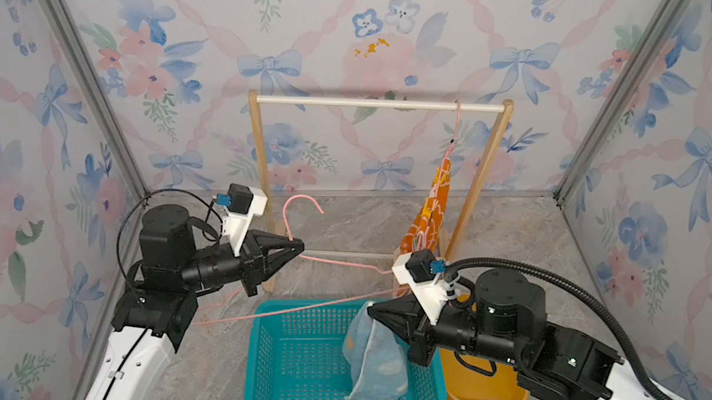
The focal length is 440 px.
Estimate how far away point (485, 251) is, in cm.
111.6
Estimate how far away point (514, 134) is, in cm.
112.3
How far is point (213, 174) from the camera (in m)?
1.224
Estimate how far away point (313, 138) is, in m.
1.134
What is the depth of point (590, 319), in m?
0.993
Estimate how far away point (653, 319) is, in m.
0.932
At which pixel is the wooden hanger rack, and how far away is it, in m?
(259, 122), 0.780 m
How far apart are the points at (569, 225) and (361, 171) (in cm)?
60.0
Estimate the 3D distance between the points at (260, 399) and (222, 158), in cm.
64.5
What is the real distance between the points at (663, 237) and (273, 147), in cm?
89.8
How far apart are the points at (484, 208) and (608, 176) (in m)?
0.298
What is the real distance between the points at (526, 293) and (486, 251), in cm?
66.9
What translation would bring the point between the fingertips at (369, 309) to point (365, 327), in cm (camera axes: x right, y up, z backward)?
-0.4, -3.0, -2.3
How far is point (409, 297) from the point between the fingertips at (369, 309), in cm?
6.6
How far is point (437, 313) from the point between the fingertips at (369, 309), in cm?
10.6
